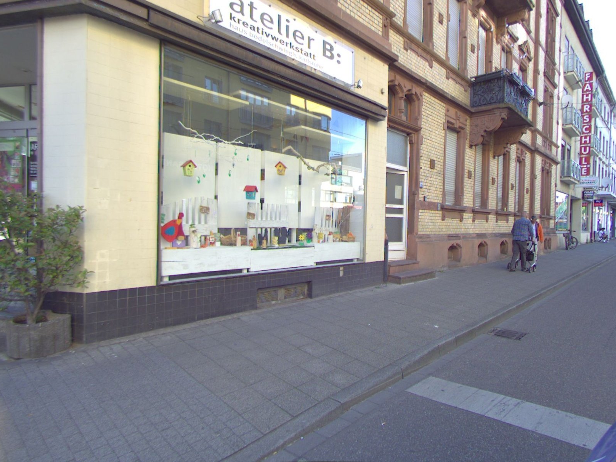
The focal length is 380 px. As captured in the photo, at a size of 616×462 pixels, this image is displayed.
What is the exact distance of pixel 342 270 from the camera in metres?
6.91

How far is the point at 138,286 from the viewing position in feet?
14.3

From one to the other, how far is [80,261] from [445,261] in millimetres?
8629

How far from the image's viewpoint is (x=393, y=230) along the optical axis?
9135 mm

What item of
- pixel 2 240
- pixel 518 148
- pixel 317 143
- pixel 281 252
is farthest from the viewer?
pixel 518 148

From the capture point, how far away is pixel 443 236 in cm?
1014

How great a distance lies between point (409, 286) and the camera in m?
7.57

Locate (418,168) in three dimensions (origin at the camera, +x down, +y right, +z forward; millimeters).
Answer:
(-1471, 2695, 9162)

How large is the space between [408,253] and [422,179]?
178cm

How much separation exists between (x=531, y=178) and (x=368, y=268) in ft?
42.3

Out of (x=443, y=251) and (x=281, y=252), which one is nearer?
(x=281, y=252)

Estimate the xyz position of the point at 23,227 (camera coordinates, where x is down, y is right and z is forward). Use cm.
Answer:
(-3, -261, 363)

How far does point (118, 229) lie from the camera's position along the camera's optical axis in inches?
166

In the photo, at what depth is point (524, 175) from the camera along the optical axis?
15.9 metres

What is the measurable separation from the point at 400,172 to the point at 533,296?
3898mm

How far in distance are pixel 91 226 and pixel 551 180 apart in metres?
20.9

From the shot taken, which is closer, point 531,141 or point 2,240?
point 2,240

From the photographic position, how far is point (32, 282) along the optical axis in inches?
139

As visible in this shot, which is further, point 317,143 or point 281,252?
point 317,143

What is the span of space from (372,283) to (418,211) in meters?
2.60

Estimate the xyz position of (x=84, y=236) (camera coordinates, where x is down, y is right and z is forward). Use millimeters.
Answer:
(54, -2251, 3975)

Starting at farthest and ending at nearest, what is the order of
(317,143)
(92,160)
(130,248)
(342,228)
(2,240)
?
(317,143) → (342,228) → (130,248) → (92,160) → (2,240)

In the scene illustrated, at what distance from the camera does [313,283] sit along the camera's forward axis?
20.8ft
